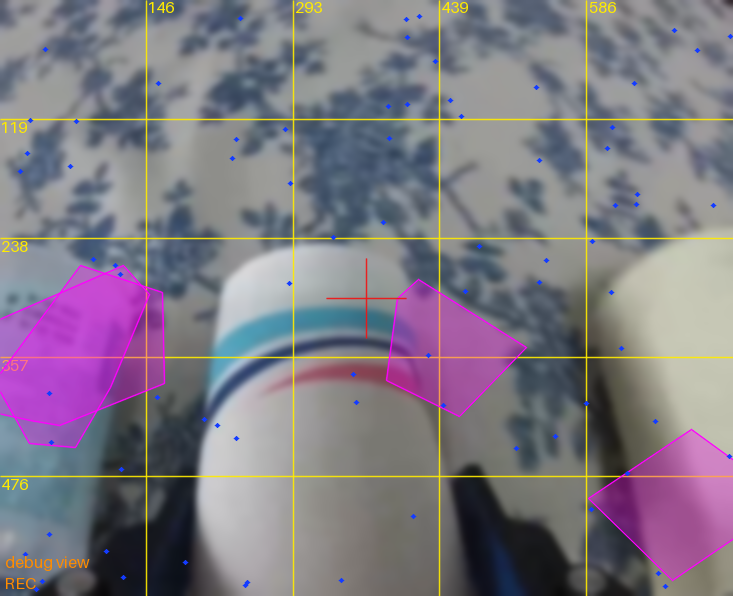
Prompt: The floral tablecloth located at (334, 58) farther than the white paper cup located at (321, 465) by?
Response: 0.153 m

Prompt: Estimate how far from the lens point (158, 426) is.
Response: 0.152 m

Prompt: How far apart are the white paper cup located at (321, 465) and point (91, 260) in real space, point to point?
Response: 0.133 m

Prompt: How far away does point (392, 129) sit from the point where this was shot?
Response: 0.225 m

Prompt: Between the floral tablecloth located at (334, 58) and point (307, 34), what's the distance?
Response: 0.026 m

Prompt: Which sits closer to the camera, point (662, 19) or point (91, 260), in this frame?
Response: Point (91, 260)

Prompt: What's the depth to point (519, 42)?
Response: 0.279 m

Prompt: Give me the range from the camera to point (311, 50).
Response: 0.247 m

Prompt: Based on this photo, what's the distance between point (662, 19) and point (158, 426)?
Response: 0.455 m

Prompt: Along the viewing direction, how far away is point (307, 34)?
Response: 0.254 m

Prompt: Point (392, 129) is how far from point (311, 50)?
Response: 0.068 m

